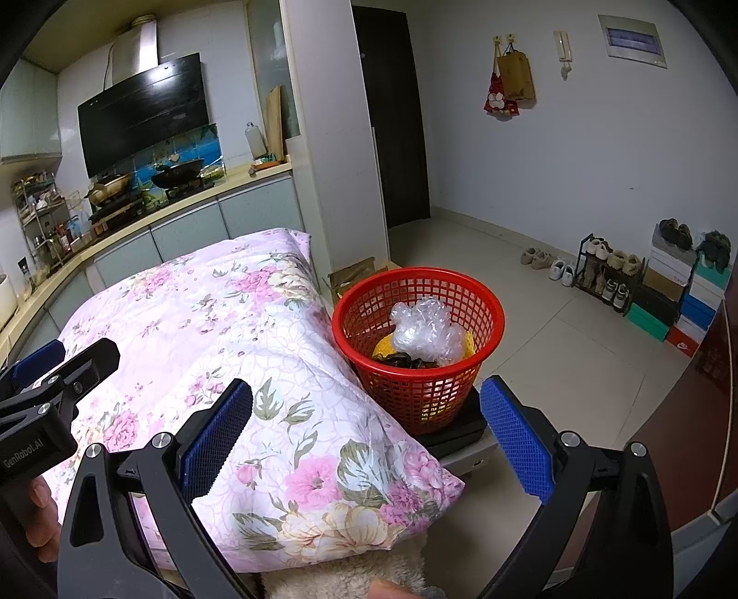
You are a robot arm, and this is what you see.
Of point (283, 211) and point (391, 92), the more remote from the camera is point (391, 92).
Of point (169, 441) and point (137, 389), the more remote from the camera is point (137, 389).
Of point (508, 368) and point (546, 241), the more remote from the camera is point (546, 241).
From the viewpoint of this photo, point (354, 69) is 89.0 cm away.
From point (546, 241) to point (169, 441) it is 211.4 cm.
